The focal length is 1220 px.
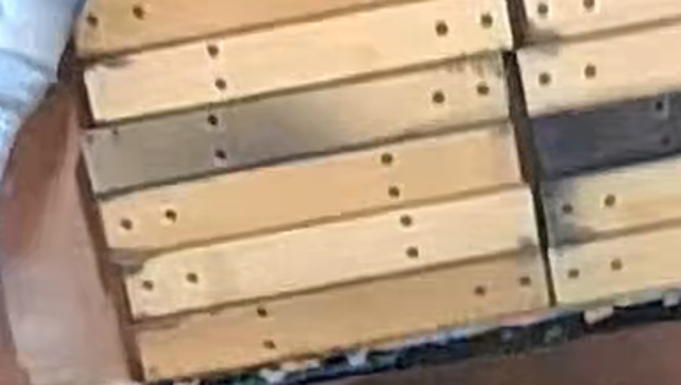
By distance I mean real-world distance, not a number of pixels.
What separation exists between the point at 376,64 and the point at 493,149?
6.2cm

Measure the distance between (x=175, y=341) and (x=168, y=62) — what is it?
12.3cm

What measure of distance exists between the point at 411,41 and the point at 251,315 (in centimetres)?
14.0

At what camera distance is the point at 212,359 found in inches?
21.75

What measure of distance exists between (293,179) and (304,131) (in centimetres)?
2.1

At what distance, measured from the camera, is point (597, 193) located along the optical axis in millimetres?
529

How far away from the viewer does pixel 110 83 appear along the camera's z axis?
0.53 m

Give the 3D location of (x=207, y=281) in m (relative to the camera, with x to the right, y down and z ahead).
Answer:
(-0.058, 0.039, 0.545)

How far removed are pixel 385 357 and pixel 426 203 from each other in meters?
0.07

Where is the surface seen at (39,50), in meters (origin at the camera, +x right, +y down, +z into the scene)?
(-0.114, -0.054, 0.480)

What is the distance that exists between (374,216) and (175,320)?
0.10 m

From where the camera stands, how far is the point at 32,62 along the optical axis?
0.48 meters

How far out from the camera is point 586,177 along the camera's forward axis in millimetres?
529

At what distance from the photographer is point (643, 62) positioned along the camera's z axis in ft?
1.70

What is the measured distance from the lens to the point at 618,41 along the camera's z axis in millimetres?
518

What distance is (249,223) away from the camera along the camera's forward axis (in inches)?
21.27

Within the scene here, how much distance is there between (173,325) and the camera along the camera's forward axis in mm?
550

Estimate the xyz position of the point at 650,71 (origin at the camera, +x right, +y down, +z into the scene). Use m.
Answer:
(0.133, -0.052, 0.518)
